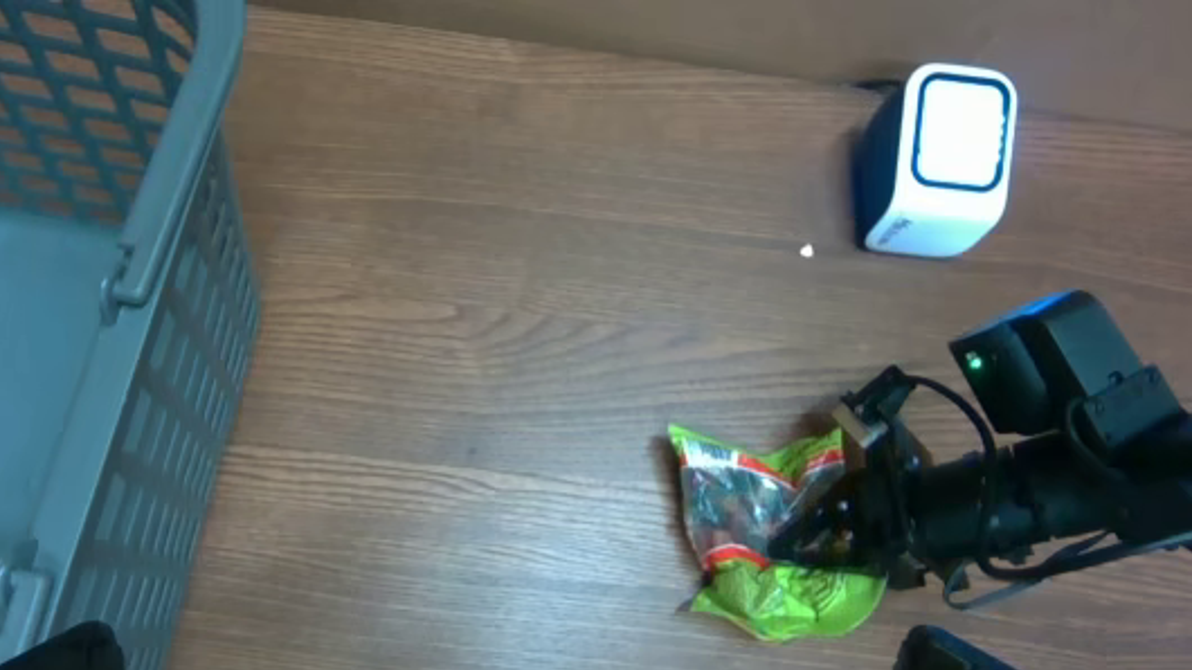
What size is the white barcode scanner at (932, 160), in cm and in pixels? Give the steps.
Physical size: about 14.1 cm
Edges: (923, 254), (943, 64)
Apparent size = sqrt((943 - 923)^2 + (254 - 64)^2) = 191 px
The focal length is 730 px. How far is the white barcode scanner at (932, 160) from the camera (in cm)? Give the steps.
Distance = focal length * physical size / apparent size = 730 * 14.1 / 191 = 53.9 cm
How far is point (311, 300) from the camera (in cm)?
54.6
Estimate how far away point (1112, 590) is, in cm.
53.5
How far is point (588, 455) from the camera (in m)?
0.531
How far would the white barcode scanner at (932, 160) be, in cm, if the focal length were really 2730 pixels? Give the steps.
Distance = focal length * physical size / apparent size = 2730 * 14.1 / 191 = 201.5 cm
